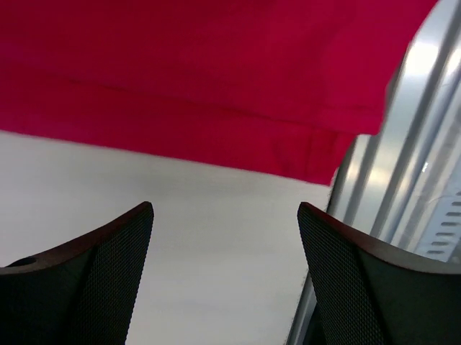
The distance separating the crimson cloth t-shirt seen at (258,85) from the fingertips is 8.4 centimeters.
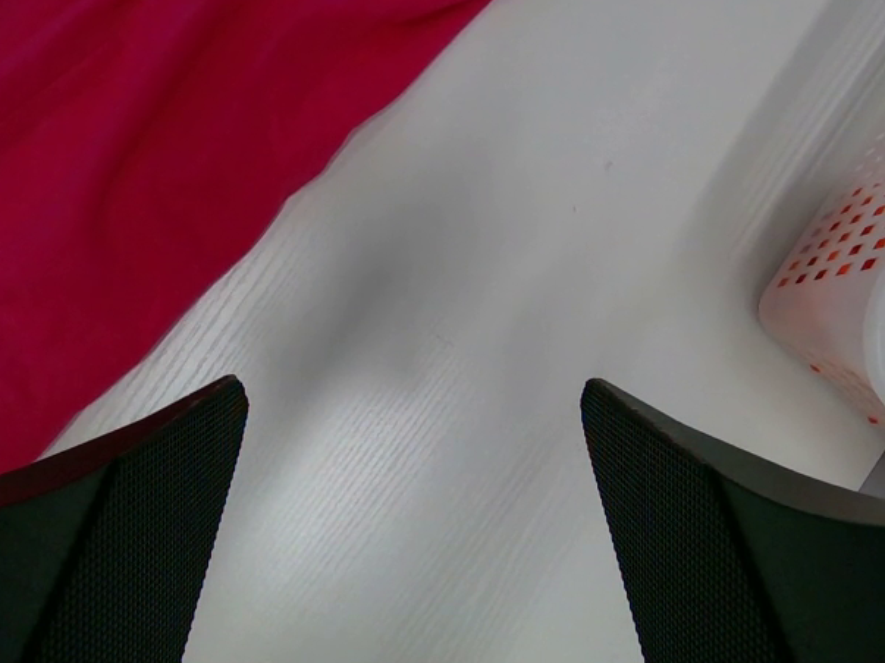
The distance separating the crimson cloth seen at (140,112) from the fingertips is 17.5 centimeters.
